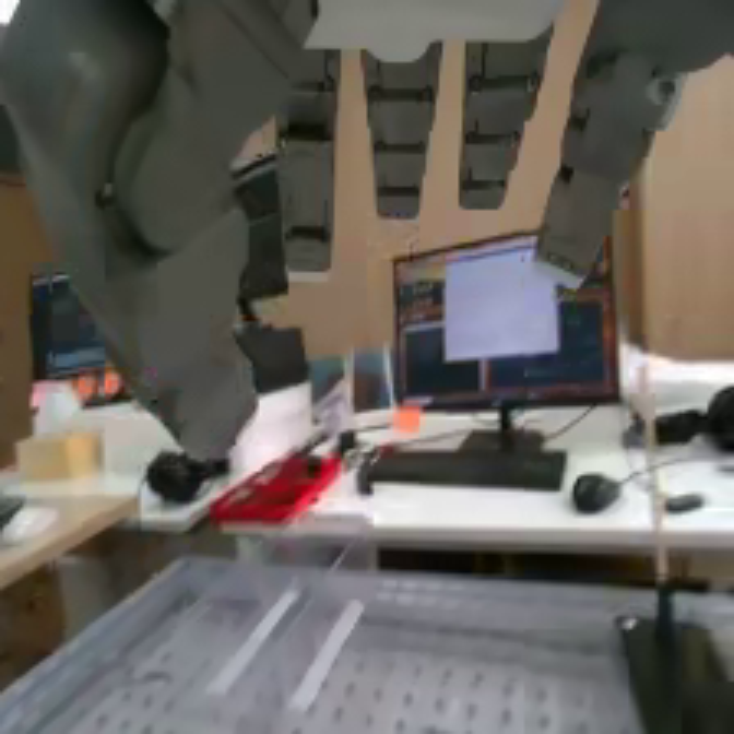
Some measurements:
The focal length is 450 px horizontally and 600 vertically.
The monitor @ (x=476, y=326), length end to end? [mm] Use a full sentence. At full length, the monitor @ (x=476, y=326) measures close to 511 mm.
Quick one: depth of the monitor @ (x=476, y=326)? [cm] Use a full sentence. Seen from the camera, the monitor @ (x=476, y=326) lies at a depth of 111.3 cm.
